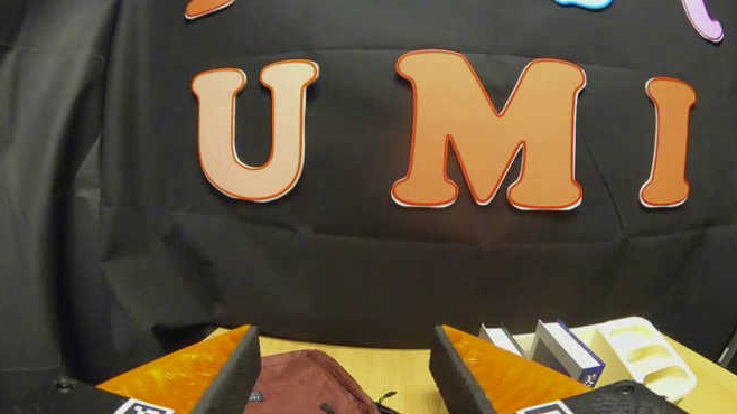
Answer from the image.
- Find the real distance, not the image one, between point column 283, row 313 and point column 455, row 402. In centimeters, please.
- 75 centimeters
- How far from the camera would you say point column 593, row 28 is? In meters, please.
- 0.58 meters
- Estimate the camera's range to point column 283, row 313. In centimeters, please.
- 79 centimeters
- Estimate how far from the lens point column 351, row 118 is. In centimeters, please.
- 68 centimeters
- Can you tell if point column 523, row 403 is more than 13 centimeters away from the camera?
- No
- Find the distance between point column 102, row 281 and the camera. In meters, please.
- 0.68 meters
